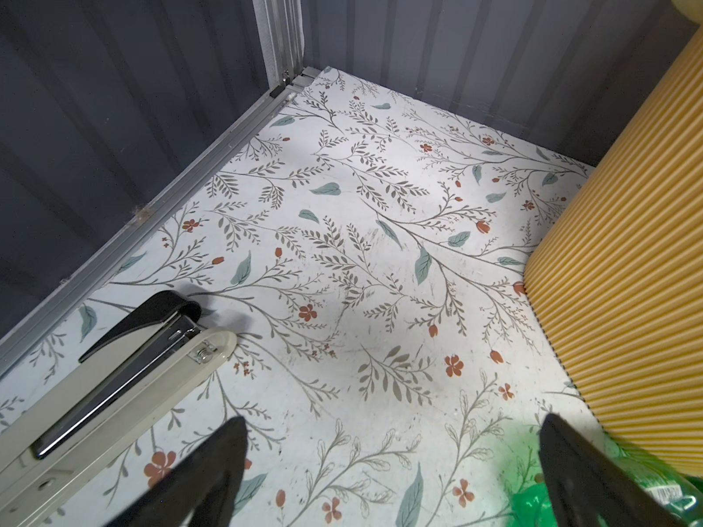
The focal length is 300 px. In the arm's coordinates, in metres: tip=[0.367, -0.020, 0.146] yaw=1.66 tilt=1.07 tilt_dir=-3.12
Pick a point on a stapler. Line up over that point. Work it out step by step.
Stapler: at (156, 355)
Spot straight below the gripper: (362, 460)
Offset right in the picture ≈ -0.139 m
Offset up in the picture ≈ 0.053 m
Picture right, in the arm's axes = (cos(yaw), sin(yaw)) = (cos(1.66), sin(1.66)) = (-0.089, 0.996)
Picture up, in the arm's axes = (-sin(yaw), cos(yaw)) = (-0.996, -0.089)
Move = offset right × picture right + offset up × picture up = -0.139 × (-0.089, 0.996) + 0.053 × (-0.996, -0.089) = (-0.040, -0.143) m
Goal = tip + move = (0.367, -0.020) + (-0.040, -0.143) = (0.327, -0.163) m
Distance to move = √((-0.040)² + (-0.143)²) = 0.148 m
Lined up before moving (within 0.02 m)? 0.148 ≥ 0.02, so no
